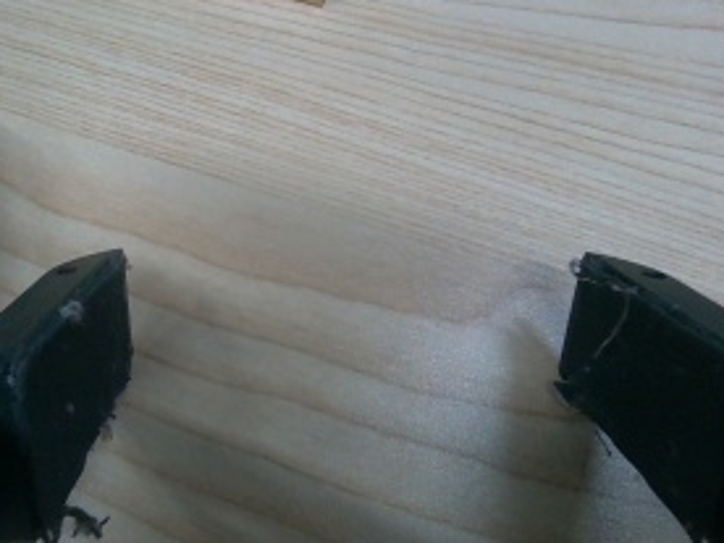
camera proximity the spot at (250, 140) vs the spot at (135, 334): The spot at (135, 334)
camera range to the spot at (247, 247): 11.2 cm
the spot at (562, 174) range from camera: 12.9 cm
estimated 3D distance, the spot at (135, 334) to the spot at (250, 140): 5.0 cm
